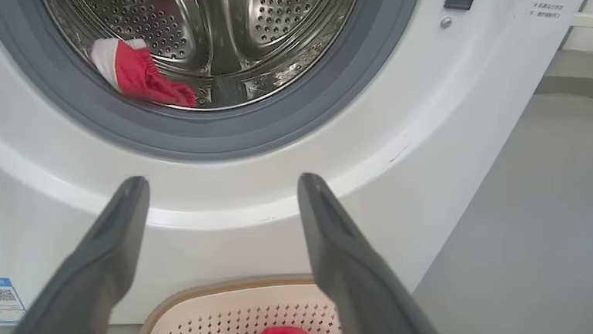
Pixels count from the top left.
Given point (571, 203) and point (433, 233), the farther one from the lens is point (571, 203).
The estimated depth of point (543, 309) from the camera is sixty-nine centimetres.
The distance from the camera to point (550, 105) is one hundred thirty-three centimetres.
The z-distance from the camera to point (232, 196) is thirty-nine centimetres.
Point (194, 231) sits thirty-nine centimetres from the camera.
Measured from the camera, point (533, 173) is one hundred centimetres away.
